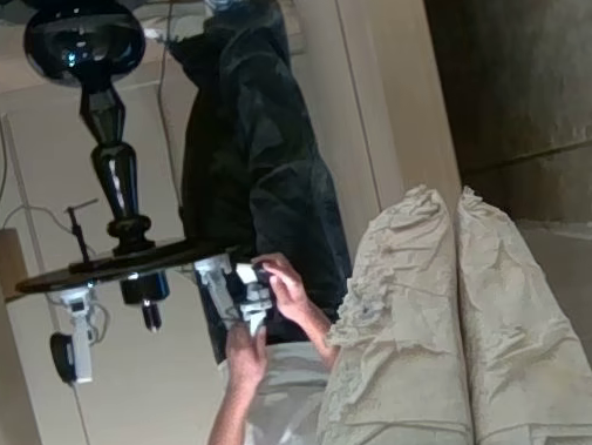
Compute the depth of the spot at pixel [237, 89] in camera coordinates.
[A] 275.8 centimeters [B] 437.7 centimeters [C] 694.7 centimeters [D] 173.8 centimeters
D

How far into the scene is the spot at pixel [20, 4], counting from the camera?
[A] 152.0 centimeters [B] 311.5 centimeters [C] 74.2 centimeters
A

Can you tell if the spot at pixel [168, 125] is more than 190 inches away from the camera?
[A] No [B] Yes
A

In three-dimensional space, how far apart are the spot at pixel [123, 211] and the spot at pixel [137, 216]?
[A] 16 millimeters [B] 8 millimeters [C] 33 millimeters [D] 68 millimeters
C

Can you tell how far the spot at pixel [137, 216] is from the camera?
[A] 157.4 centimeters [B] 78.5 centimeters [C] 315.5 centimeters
A

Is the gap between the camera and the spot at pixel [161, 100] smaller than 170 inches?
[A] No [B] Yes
B

